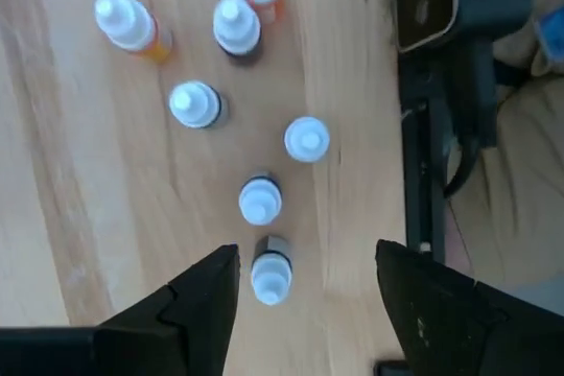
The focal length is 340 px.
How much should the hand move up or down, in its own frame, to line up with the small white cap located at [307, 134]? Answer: Up by 34 mm
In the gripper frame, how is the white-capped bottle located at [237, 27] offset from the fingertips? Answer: Left by 23 mm, up by 69 mm, forward by 33 mm
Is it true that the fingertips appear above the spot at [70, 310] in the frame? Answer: Yes
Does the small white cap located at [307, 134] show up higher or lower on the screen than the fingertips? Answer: Higher
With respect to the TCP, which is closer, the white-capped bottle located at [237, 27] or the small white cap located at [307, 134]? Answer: The small white cap
